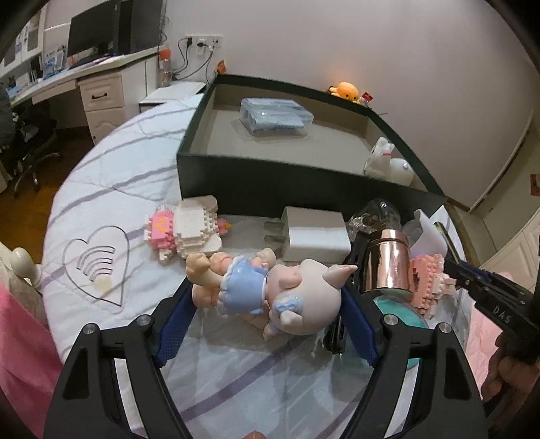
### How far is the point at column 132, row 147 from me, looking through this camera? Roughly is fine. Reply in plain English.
The estimated depth of the point at column 132, row 147 from the camera is 8 inches.

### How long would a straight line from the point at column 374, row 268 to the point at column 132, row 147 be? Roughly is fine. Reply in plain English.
The straight-line distance between the point at column 374, row 268 and the point at column 132, row 147 is 10 inches.

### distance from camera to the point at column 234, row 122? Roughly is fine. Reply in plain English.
The point at column 234, row 122 is at a depth of 10 inches.

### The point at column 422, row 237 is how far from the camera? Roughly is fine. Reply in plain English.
The estimated depth of the point at column 422, row 237 from the camera is 6 inches.

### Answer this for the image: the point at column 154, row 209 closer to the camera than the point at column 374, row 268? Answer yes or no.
no

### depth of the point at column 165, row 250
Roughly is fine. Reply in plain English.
In camera coordinates, the point at column 165, row 250 has a depth of 5 inches.

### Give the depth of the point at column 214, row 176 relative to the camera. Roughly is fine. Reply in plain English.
The z-distance from the camera to the point at column 214, row 176 is 5 inches.

